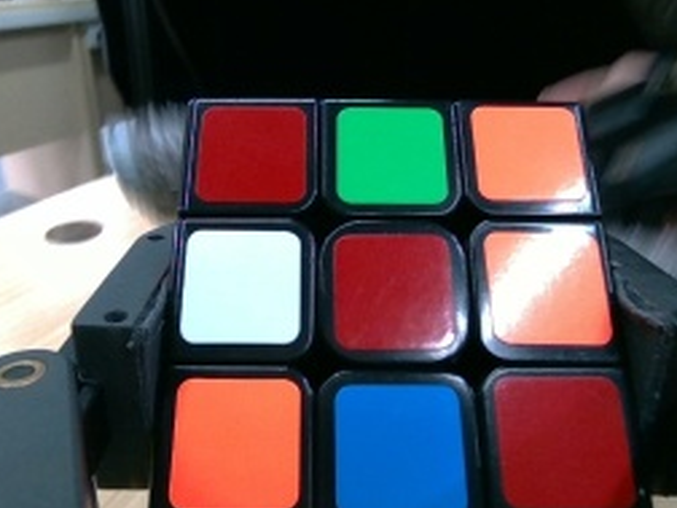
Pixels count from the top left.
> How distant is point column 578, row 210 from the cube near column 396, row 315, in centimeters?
3.2 centimeters
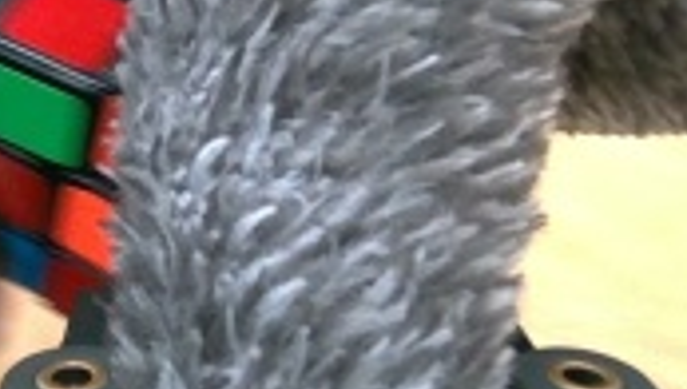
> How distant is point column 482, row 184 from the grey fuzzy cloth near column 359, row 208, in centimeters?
1.0 centimeters
